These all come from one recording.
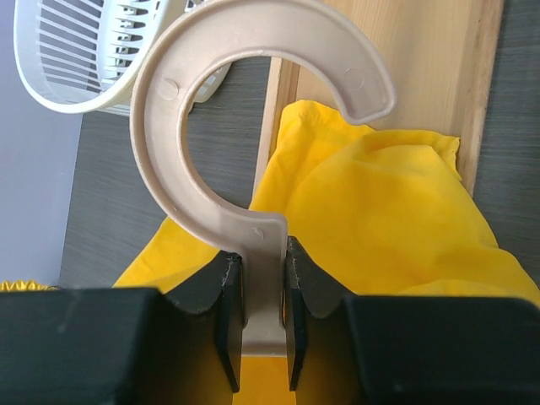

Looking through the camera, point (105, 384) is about 3.4 cm away.
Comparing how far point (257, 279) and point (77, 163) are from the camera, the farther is point (77, 163).
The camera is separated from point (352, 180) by 33.6 cm.
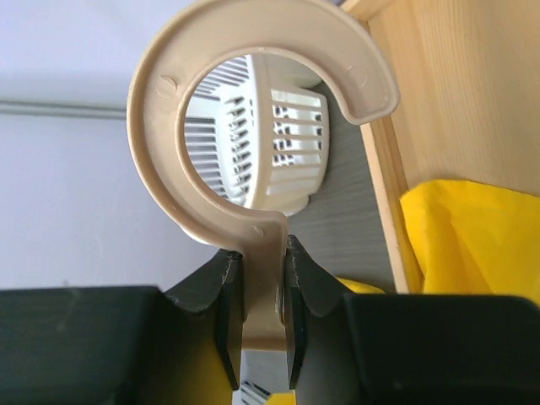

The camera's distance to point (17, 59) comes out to 53.6 cm.
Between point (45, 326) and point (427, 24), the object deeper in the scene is point (427, 24).
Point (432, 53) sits 38.2 cm from the camera.
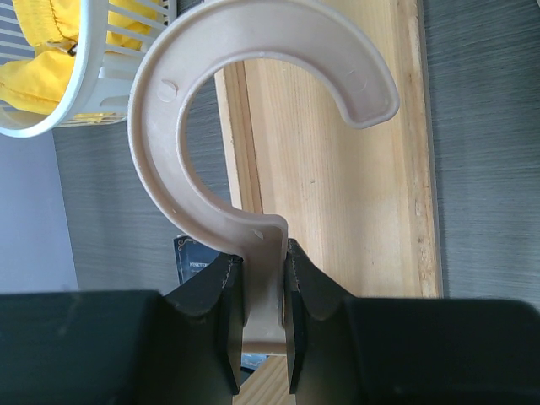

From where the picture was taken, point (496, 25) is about 30.1 cm away.
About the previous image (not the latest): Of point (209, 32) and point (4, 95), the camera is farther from point (4, 95).
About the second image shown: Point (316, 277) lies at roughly 9.4 cm from the camera.
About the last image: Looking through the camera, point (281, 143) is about 43.3 cm away.
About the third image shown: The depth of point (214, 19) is 8.5 cm.
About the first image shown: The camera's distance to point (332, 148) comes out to 39.9 cm.
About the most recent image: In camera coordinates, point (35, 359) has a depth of 3.0 cm.
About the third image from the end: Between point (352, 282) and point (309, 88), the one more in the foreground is point (352, 282).
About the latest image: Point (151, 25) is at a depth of 44.6 cm.
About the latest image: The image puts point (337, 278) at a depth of 42.3 cm.
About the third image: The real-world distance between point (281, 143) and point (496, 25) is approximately 25.0 cm.
